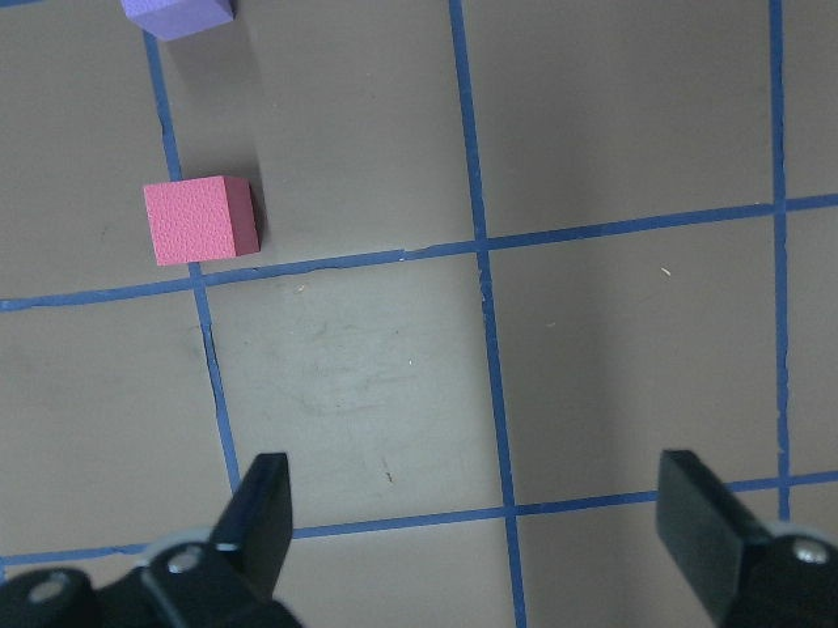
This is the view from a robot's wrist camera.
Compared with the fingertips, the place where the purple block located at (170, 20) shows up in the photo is higher.
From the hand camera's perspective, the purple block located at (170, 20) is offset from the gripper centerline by 19 centimeters up.
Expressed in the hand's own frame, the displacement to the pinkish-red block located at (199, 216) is 18 centimeters left, 5 centimeters up and 29 centimeters forward.
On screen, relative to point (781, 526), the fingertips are higher.
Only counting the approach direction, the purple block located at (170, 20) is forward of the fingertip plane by 32 centimeters.
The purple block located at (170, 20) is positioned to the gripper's left.
